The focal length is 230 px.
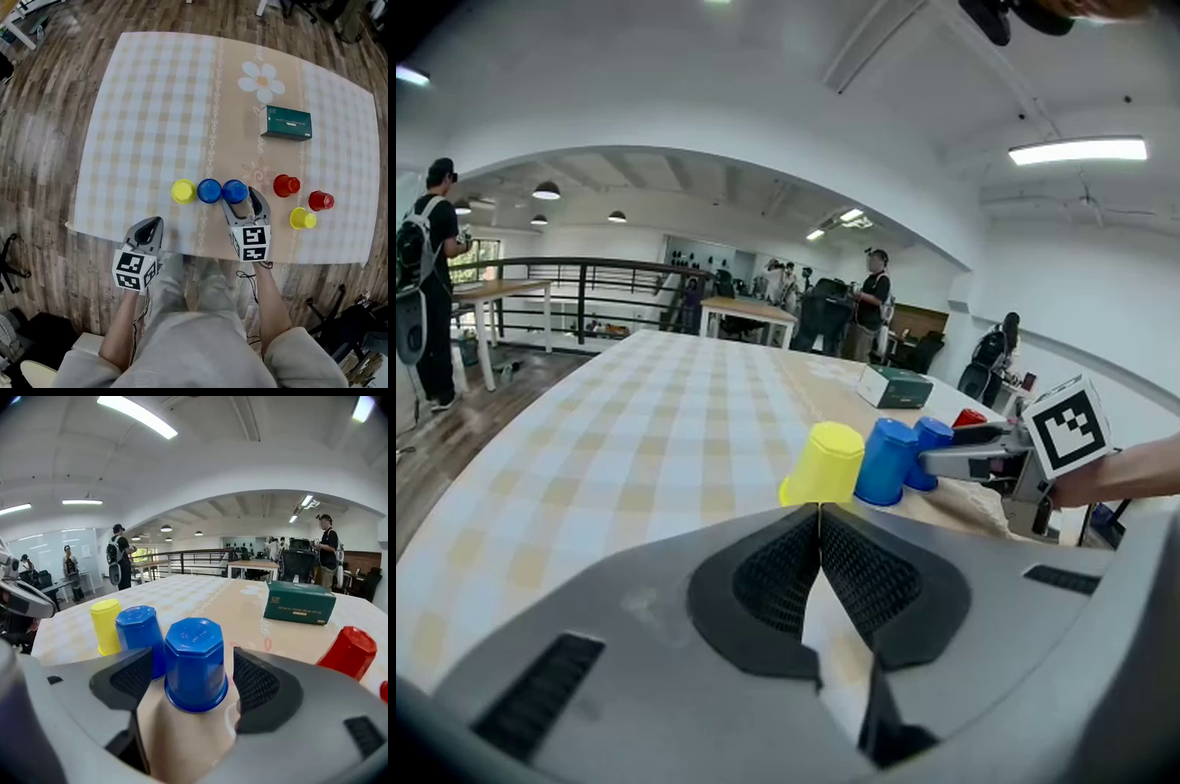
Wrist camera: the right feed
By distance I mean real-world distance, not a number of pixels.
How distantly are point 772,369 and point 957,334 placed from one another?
348.4 cm

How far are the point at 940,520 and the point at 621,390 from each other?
1.475ft

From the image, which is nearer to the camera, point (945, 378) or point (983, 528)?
point (983, 528)

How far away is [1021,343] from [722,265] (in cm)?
604.3

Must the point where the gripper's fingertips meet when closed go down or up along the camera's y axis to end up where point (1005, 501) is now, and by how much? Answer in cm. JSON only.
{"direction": "down", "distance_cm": 6.0}

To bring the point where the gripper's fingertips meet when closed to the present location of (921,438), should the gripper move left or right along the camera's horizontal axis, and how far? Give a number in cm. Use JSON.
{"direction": "right", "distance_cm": 13.6}

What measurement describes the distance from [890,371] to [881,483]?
0.323m

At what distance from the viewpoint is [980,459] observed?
174 millimetres

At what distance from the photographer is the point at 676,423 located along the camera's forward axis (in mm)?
277

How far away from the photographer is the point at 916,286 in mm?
3642

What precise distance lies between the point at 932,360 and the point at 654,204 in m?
6.688

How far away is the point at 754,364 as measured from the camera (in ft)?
1.790

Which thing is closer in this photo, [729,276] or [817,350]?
[817,350]

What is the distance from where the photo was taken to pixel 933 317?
3.312m

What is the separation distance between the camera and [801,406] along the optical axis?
1.310 ft

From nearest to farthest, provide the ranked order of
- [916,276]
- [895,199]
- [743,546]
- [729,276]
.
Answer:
[743,546]
[895,199]
[729,276]
[916,276]

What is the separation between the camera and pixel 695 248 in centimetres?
490.0

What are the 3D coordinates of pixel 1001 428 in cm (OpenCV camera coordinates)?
(24.0, 4.1, 19.8)

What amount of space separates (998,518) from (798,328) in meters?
2.177

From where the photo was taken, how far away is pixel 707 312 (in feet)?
5.622

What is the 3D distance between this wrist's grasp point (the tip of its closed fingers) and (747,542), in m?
0.051

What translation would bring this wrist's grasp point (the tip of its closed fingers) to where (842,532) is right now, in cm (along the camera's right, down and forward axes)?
(0.2, 0.3, -2.4)

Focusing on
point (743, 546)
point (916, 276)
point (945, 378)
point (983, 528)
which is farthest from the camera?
point (916, 276)

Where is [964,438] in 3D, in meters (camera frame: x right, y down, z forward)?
(0.221, 0.059, 0.240)

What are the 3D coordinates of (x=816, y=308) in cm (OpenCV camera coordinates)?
(24.7, -75.6, 200.8)

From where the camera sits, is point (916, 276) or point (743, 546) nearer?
point (743, 546)

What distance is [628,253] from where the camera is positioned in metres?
4.489
